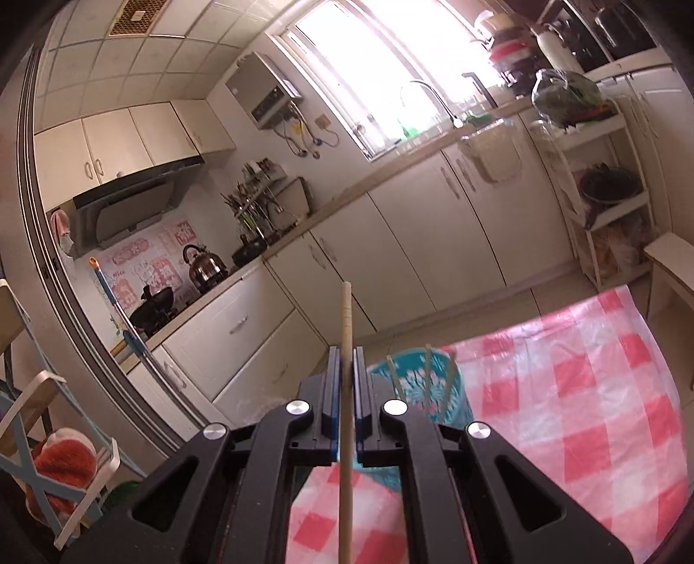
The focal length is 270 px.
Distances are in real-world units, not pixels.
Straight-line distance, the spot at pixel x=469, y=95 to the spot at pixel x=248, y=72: 1.43 meters.
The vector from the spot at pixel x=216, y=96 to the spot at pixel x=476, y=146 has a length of 2.11 meters.
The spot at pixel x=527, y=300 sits 1.00 meters from the camera.
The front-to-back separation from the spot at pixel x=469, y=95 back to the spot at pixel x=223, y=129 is 0.62 meters.
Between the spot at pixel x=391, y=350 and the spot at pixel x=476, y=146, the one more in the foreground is the spot at pixel x=476, y=146.
